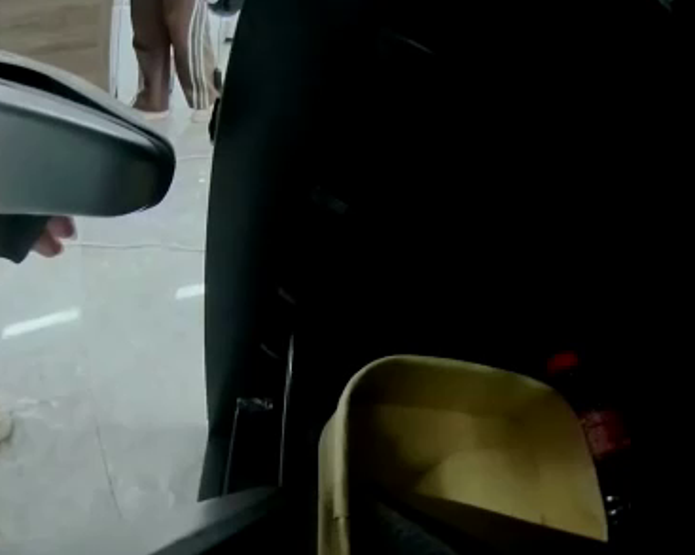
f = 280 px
3D dist the yellow container @ [480, 461] to the surface at [213, 271]: 18.7 cm.
closer: the surface at [254, 169] or the surface at [213, 271]: The surface at [254, 169].
farthest of the surface at [124, 334] and the surface at [245, 222]: The surface at [124, 334].
